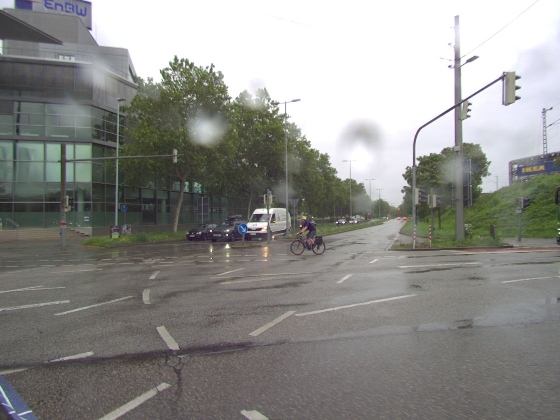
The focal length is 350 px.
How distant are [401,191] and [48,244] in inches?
1400

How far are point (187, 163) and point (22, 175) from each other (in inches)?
981

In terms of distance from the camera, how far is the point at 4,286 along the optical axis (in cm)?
837

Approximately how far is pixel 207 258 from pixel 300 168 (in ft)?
148

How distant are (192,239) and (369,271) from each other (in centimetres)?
2152

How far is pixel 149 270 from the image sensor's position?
37.2ft

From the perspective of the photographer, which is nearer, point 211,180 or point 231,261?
point 231,261

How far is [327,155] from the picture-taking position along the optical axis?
72.9m

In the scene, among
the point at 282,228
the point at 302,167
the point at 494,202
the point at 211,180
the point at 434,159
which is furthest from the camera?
the point at 302,167

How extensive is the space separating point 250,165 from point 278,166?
441 centimetres

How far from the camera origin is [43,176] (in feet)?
110

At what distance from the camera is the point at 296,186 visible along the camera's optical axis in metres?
56.8

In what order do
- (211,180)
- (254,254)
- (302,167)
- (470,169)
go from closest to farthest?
(254,254) < (470,169) < (211,180) < (302,167)

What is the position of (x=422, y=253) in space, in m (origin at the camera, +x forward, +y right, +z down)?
(16.03, 6.48, 1.93)

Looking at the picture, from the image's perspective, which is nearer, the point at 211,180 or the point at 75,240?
the point at 75,240

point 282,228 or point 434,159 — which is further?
point 434,159

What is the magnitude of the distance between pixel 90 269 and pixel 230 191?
135 feet

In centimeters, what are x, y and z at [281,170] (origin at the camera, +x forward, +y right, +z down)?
(4299, 16, -468)

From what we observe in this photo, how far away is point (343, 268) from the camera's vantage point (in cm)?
1108

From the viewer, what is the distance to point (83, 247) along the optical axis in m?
23.6

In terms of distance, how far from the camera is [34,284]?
869 cm

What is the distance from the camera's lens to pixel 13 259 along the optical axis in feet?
54.9

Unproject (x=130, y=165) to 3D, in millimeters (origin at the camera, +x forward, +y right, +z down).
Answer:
(30290, -13110, -3754)
